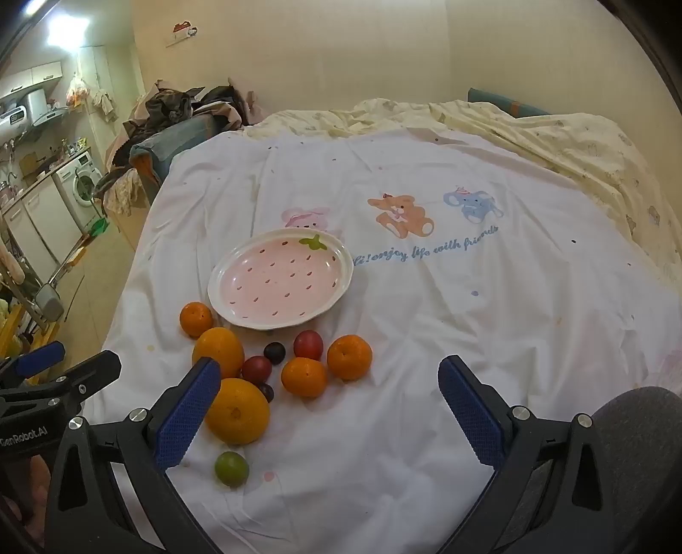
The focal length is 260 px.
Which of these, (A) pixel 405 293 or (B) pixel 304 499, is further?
(A) pixel 405 293

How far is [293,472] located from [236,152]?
805 millimetres

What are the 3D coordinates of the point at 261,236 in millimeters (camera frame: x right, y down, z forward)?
(-126, -66, 405)

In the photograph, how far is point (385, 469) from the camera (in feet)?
0.562

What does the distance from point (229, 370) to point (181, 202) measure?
44.1 cm

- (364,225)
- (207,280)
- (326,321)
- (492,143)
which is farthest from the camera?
(492,143)

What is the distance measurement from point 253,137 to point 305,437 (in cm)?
91.0

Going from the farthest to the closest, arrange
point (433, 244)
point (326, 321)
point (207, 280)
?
1. point (433, 244)
2. point (207, 280)
3. point (326, 321)

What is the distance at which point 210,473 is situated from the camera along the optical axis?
0.162 metres

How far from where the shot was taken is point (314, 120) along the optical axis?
3.074 ft

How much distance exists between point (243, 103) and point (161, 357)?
4.494 ft

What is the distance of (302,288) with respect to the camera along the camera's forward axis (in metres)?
0.351

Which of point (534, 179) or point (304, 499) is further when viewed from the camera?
point (534, 179)

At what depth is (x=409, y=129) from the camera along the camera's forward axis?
31.10 inches

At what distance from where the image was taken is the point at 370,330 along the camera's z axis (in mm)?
285

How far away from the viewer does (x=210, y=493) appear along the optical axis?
146 millimetres

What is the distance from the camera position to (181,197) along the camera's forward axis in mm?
499

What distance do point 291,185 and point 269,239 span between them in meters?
0.208

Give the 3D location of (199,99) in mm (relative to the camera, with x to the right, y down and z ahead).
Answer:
(-784, -1017, 1084)

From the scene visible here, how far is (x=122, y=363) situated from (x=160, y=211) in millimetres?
365

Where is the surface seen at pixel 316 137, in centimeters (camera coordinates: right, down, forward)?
(-8.3, -49.4, 83.4)

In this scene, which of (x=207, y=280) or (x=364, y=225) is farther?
(x=364, y=225)

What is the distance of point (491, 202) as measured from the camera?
448 mm
